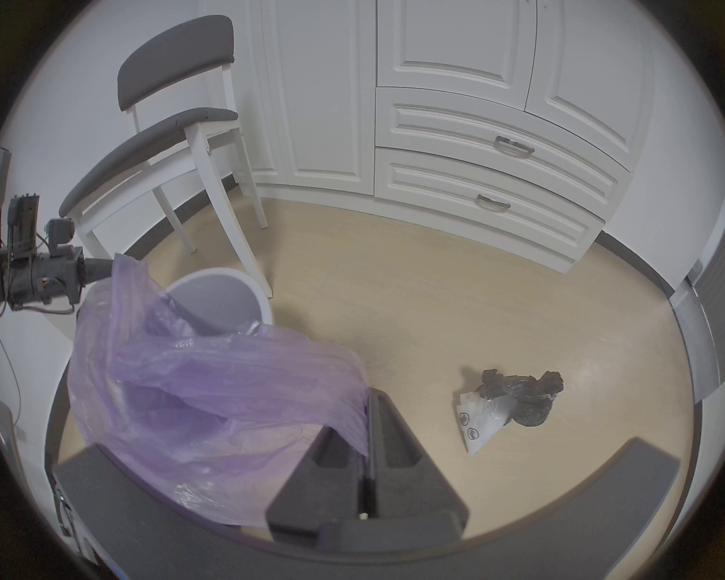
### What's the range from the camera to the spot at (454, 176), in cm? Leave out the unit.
50.9

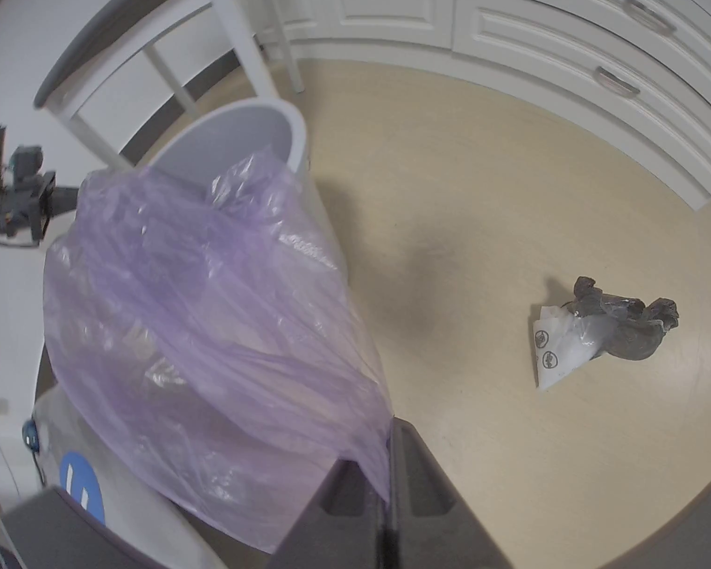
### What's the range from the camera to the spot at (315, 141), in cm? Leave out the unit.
51.7

